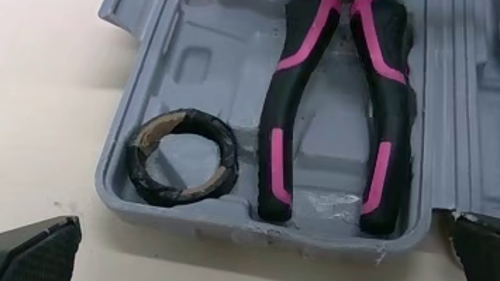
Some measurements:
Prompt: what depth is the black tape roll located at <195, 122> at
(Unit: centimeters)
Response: 22.2 cm.

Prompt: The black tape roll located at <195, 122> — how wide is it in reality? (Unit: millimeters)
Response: It measures about 42 mm.

